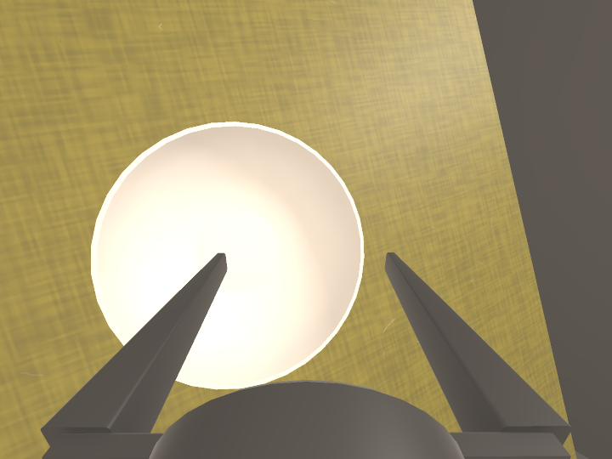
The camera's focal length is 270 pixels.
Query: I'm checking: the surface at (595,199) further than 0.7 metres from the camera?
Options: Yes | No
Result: No
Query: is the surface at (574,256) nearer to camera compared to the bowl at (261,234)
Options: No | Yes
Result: No
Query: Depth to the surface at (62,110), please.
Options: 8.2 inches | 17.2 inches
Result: 8.2 inches
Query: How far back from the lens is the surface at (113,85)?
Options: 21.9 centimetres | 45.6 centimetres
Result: 21.9 centimetres
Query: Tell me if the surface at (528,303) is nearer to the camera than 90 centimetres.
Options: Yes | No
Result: Yes
